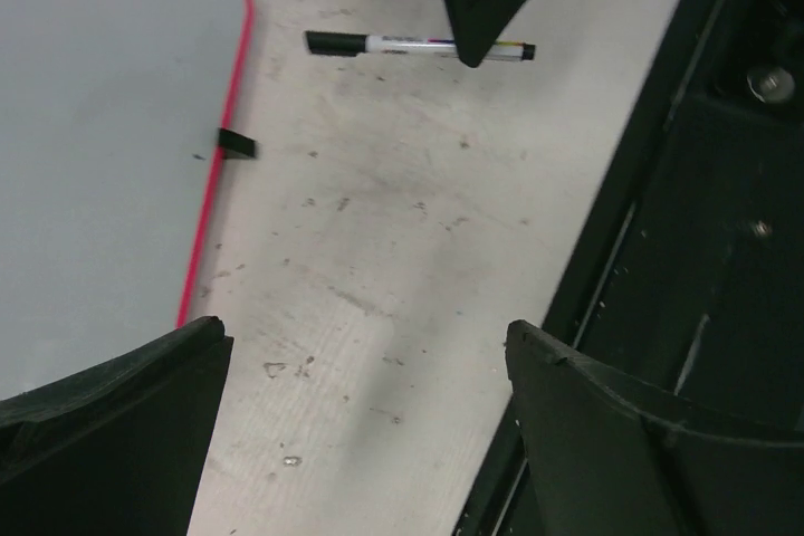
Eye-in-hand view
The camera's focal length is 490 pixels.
Measured from the fingertips, the marker is 211 mm away.
